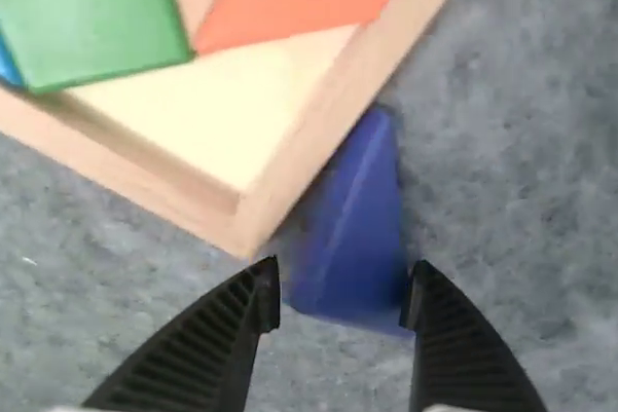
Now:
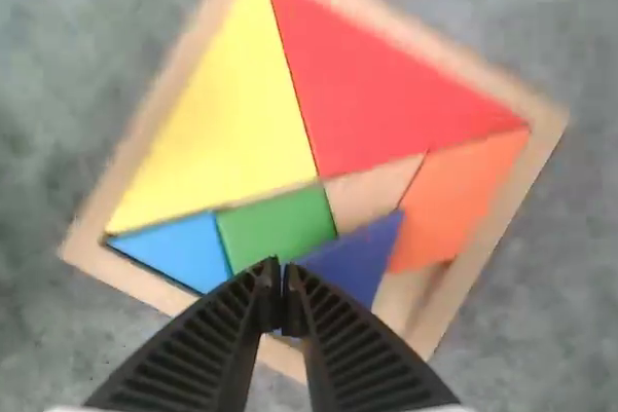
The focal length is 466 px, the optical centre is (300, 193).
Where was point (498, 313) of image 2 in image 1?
[432, 125]
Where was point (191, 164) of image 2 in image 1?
out of view
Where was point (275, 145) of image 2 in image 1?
out of view
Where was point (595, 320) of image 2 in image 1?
[580, 147]
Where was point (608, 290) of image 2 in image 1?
[612, 103]
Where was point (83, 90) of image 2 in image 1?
out of view
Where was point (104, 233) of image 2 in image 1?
out of view
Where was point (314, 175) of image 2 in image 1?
out of view
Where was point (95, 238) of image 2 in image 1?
out of view
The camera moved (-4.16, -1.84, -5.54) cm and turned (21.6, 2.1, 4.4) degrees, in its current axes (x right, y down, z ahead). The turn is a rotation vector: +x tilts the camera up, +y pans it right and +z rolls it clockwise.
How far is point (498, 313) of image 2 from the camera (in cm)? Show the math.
In image 1: (432, 125)
Lens distortion: small
Without the rotation = (432, 125) rotated by (-21.6, -2.1, -4.4) degrees = (416, 293)
Disparity in x = 416 - 498 = -82 px
Pixels from centre = 416 - 300 = 116 px
Depth = (focal length * move right - pixels from centre * move ahead) / disparity = (466 * (-4.16) - 116 * (-5.54)) / (-82) = (-1938.56 - (-642.64)) / (-82) = -1295.92 / (-82) = 15.8 cm
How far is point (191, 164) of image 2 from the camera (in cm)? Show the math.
In image 1: out of view, so can't triangulate
Depth ≈ 14.7 cm
